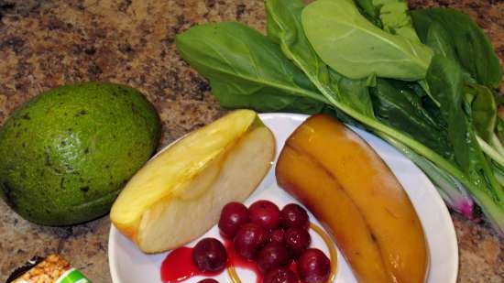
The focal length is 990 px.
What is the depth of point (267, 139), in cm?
42.0
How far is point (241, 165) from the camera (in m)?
0.415
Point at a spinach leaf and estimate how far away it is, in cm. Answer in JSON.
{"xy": [247, 69], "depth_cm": 41.9}
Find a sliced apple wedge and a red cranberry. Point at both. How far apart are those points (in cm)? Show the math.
Sliced apple wedge: at (194, 181), depth ~ 39.6 cm
Red cranberry: at (233, 219), depth ~ 40.6 cm
Difference in the image plane ~ 2.2 cm
Depth difference = 40.6 - 39.6 = 1.0 cm
Total distance = sqrt(difference in the image plane**2 + depth difference**2) = sqrt(2.2**2 + 1.0**2) = 2.4 cm
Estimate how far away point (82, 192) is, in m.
0.393
